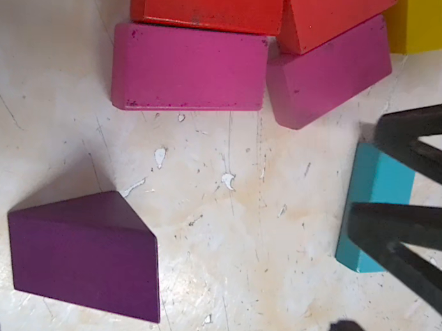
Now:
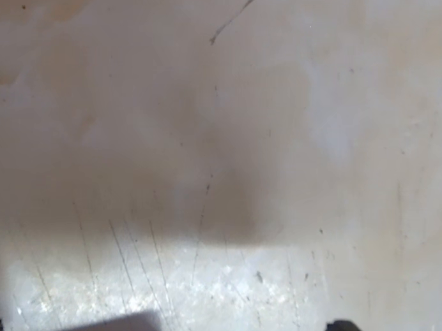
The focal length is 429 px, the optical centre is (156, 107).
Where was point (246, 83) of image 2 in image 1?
out of view
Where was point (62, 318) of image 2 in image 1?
out of view
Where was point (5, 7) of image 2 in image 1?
out of view
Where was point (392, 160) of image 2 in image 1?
out of view
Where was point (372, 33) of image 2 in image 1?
out of view
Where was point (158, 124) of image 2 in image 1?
out of view
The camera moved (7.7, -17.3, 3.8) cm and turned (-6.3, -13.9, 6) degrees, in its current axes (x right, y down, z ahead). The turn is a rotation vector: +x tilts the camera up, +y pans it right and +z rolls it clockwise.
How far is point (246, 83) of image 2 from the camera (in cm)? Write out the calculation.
Same point in image 1: out of view, so can't triangulate
Depth by eye ~ 10.3 cm
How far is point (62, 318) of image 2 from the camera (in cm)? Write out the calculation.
Same point in image 1: out of view, so can't triangulate
Depth by eye ~ 10.7 cm
